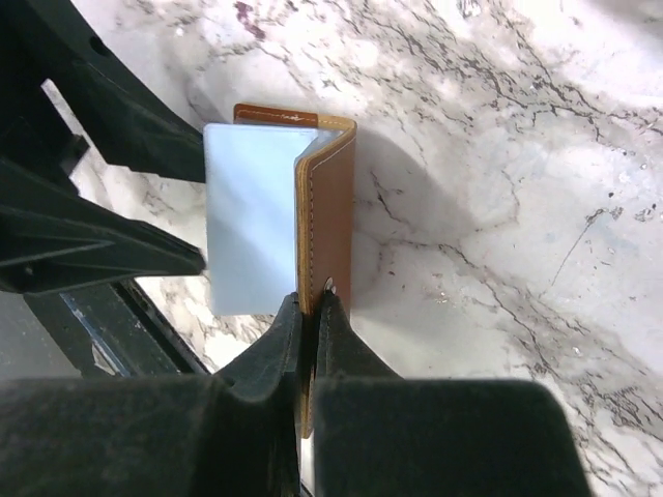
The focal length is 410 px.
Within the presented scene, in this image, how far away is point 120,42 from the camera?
255 millimetres

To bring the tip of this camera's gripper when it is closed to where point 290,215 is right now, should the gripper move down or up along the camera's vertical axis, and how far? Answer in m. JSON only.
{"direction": "up", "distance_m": 0.036}

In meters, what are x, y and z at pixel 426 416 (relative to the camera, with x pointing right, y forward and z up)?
(0.007, 0.031, -0.013)

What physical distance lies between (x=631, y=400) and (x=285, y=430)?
177mm

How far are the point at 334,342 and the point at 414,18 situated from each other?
146 mm

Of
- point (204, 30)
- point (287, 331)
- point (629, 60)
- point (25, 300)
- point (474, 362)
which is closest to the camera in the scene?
point (287, 331)

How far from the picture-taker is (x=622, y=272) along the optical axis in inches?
6.31

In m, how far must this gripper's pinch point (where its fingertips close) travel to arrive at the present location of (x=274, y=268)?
0.06

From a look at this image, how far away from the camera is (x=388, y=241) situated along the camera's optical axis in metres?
0.20

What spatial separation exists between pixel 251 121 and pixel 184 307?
0.15 m

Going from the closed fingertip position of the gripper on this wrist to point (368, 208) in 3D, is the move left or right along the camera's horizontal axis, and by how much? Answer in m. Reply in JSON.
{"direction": "right", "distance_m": 0.023}

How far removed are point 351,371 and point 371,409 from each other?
49mm

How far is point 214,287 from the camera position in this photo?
20.8 centimetres

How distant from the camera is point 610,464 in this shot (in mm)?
182

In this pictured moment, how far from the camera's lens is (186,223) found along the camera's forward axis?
26.9 centimetres

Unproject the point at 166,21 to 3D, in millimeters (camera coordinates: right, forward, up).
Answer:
(-98, 233, 134)

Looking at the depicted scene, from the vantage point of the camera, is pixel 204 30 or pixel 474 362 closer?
pixel 474 362

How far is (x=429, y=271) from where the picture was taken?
0.651ft

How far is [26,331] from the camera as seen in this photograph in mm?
426

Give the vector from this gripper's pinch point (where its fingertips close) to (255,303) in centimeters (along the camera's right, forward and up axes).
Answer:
(-3.5, 6.0, -0.8)

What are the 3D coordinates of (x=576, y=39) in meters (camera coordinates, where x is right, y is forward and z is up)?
(0.089, 0.148, 0.078)

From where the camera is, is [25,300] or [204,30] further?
[25,300]

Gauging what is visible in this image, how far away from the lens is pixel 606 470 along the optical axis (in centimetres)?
18.3

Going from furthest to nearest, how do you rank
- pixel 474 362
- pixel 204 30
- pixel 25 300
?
1. pixel 25 300
2. pixel 204 30
3. pixel 474 362

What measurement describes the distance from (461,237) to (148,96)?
15.8 centimetres

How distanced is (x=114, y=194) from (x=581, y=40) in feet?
0.97

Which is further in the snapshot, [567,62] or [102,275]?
[102,275]
